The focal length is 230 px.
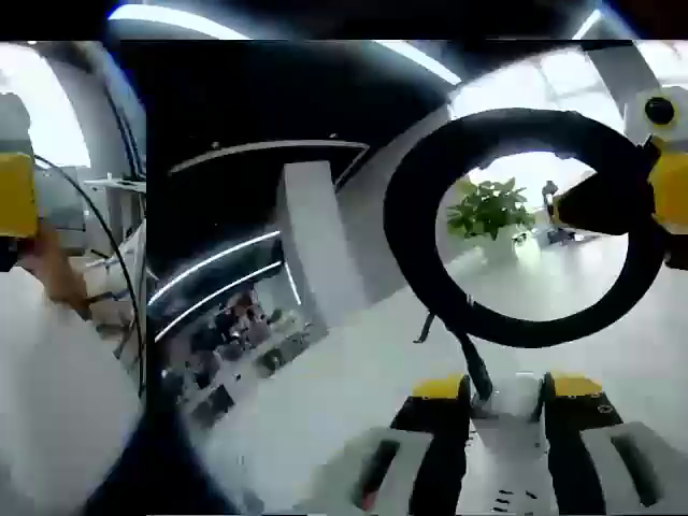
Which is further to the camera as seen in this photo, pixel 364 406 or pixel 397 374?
pixel 397 374

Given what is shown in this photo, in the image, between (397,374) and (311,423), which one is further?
(397,374)

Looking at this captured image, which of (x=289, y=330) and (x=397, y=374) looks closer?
(x=397, y=374)

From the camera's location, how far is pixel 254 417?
0.686 feet

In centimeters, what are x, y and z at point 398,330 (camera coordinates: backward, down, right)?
(-31.0, 8.2, 6.1)

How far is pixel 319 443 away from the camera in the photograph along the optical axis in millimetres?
159

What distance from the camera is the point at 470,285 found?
359 mm

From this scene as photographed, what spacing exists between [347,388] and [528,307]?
0.243 metres

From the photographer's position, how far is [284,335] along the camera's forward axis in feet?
1.410

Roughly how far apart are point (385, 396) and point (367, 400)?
0.019 m

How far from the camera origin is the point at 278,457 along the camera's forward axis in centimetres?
14.7

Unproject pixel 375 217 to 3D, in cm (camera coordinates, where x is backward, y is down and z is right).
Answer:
(-93.3, -22.8, 8.7)

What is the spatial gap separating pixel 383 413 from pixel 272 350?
0.880 feet

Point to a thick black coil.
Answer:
[527,232]

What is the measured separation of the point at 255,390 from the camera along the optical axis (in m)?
0.265

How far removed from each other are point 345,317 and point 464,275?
24.4cm

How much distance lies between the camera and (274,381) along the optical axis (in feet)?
0.913

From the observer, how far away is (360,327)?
0.362m

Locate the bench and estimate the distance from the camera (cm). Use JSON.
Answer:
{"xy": [355, 372], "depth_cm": 25.1}
